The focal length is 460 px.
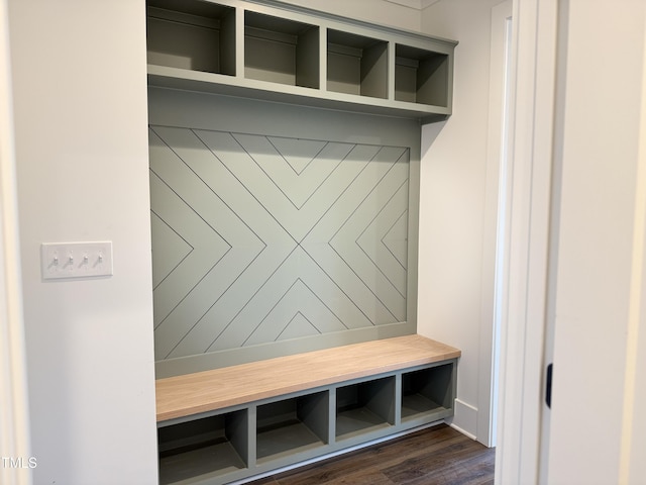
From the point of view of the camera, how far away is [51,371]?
164 centimetres

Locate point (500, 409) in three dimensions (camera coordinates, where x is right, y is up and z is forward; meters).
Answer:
(0.33, -0.32, 0.88)

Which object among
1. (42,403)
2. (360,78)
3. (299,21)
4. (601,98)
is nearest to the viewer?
(601,98)

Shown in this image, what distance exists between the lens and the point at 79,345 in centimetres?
168

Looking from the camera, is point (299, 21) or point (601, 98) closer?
point (601, 98)

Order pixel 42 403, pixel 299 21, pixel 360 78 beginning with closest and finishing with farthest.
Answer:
1. pixel 42 403
2. pixel 299 21
3. pixel 360 78

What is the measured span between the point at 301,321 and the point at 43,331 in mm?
1452

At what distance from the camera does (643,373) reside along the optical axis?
0.59 meters

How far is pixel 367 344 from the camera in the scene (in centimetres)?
298

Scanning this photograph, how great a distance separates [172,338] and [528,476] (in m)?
1.98

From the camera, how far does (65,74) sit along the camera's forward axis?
5.24 ft

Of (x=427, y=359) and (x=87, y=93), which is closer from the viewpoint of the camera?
(x=87, y=93)

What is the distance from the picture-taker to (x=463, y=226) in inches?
112

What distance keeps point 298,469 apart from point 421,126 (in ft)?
7.32

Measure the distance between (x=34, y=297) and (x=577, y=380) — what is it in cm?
165

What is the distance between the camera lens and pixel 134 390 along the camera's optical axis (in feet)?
5.86

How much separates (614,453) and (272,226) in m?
2.18

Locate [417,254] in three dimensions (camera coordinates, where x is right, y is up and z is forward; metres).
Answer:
(0.65, -0.08, 3.18)

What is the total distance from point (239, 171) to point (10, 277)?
1671 mm

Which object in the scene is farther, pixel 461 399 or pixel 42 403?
pixel 461 399

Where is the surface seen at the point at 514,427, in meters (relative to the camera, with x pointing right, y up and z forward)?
(0.33, -0.32, 0.81)

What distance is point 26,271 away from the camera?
1.58 m

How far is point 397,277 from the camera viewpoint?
10.2 ft
